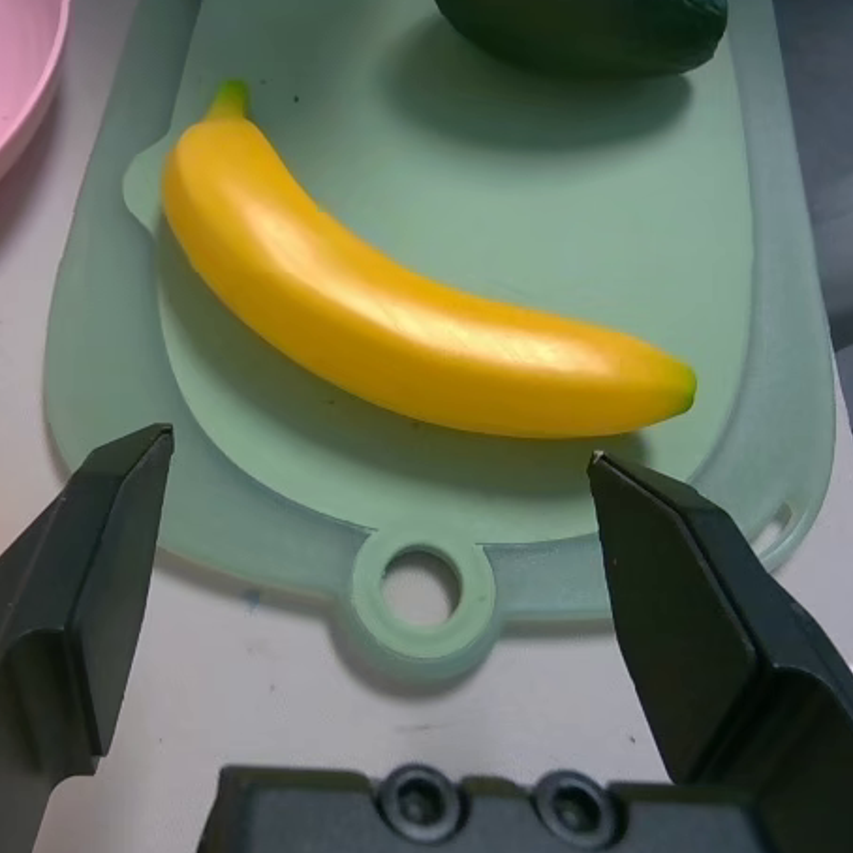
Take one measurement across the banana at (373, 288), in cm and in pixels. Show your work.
True span ≈ 13.5 cm
Edge pixels: (168, 159), (604, 435)
Span in the image = √((604 − 168)² + (435 − 159)²) = 516 px
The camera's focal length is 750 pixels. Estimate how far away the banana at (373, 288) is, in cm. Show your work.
Depth = focal length × true span / span in the image = 750 × 13.5 / 516 = 19.6 cm
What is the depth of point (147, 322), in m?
0.211
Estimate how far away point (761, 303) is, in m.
0.213
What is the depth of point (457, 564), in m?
0.183
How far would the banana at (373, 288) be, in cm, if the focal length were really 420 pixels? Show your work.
Depth = focal length × true span / span in the image = 420 × 13.5 / 516 = 11.0 cm
